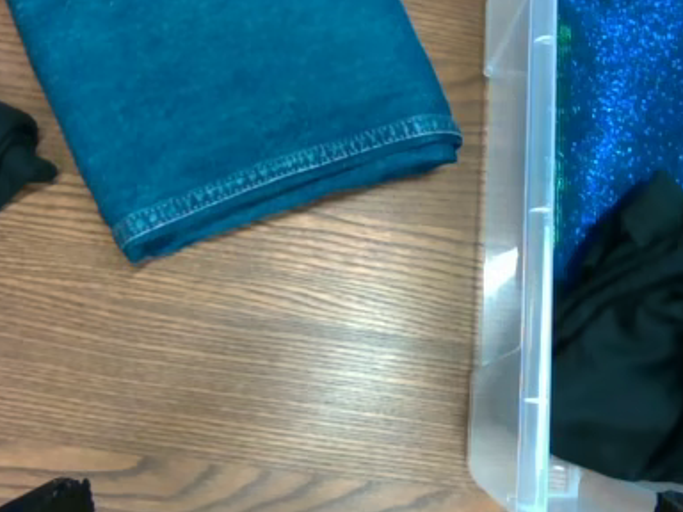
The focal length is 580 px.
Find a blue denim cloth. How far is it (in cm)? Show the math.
Position in the image: (248, 100)
Endpoints: (63, 127), (407, 17)
Size in pixels = √((407 - 63)² + (127 - 17)²) = 361 px
Actual size ≈ 20.8 cm
Depth = focal length × actual size / size in pixels = 580 × 20.8 / 361 = 33.4 cm
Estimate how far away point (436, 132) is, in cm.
33.5
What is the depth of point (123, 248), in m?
0.308
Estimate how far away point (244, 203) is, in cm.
32.5
